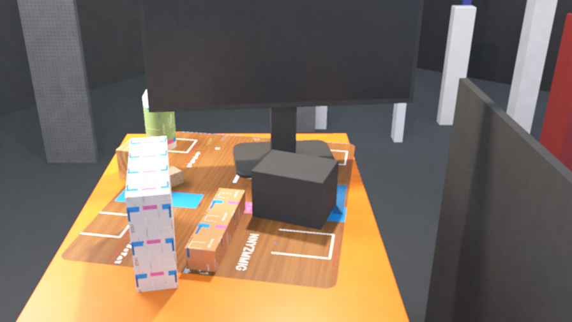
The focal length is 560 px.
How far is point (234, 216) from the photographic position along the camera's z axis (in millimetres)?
972

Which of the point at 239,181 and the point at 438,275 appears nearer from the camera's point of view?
the point at 239,181

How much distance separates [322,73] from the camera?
1.179 m

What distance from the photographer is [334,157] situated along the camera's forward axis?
1250 mm

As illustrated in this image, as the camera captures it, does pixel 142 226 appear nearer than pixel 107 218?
Yes

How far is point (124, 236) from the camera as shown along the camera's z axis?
966 millimetres

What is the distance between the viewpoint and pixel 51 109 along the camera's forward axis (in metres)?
2.538

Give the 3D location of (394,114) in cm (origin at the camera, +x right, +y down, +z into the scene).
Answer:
(56.0, -24.1, 289.8)

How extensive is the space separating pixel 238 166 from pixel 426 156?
69.35 inches

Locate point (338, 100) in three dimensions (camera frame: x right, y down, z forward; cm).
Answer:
(11.2, -13.0, 121.0)

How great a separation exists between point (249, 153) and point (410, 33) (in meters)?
0.429

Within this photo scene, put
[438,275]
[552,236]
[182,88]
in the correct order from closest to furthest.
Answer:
[552,236] → [182,88] → [438,275]

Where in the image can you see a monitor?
(278, 60)

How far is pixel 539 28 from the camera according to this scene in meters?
2.508

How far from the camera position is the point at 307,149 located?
1.282 m

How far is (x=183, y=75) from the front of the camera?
1141 millimetres

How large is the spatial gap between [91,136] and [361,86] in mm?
1751

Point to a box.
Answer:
(150, 214)

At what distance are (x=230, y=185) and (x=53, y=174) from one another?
1701mm
